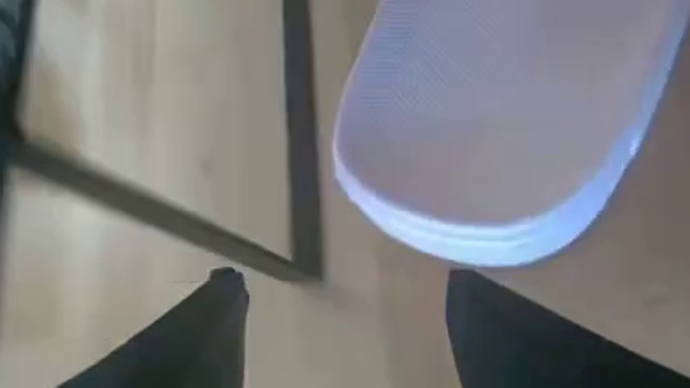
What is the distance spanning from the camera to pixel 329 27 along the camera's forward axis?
23.4cm

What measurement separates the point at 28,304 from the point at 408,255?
7.14 inches

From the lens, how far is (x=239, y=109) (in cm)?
23.8

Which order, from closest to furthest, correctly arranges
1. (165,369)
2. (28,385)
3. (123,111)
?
1. (165,369)
2. (28,385)
3. (123,111)

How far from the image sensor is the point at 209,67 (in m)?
0.256

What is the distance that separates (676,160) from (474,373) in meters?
0.100

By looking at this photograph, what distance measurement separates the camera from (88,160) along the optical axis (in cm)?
27.0

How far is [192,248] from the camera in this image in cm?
22.0

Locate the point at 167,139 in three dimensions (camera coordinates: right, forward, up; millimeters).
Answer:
(-80, 250, 24)

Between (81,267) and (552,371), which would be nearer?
(552,371)

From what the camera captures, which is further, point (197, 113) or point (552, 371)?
point (197, 113)

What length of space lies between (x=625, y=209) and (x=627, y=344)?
0.036 metres

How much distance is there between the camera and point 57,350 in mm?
231

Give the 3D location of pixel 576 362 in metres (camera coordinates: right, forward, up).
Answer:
(0.028, 0.071, -0.021)

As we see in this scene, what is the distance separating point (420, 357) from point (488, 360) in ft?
0.262

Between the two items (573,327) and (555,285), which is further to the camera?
(555,285)

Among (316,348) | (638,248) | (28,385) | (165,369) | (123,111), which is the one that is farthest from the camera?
(123,111)

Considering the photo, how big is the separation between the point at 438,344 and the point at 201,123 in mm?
140

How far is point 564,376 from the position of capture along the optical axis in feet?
0.234

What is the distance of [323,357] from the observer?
180mm

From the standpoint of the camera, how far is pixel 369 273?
184 millimetres

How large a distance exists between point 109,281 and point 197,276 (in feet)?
0.155

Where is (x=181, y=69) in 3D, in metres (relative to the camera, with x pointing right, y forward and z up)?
(-0.077, 0.265, 0.059)
